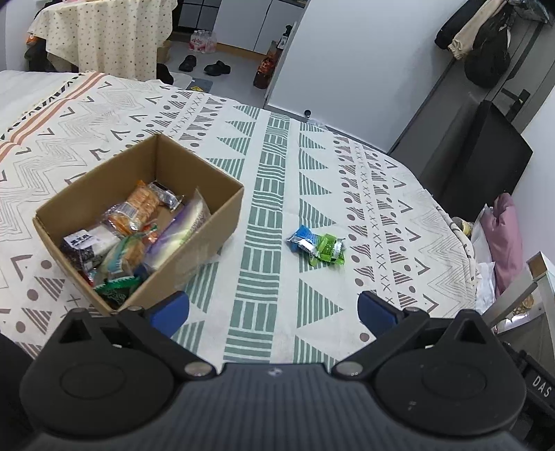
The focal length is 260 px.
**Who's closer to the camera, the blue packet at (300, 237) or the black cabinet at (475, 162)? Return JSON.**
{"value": "blue packet"}

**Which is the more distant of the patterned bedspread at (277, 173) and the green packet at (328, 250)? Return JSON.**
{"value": "patterned bedspread"}

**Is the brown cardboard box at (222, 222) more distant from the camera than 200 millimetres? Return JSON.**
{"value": true}

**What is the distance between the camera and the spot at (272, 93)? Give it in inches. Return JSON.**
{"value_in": 57.2}

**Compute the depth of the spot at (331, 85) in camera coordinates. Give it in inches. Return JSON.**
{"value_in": 53.5}

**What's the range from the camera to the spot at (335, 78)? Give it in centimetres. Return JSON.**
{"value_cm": 132.2}

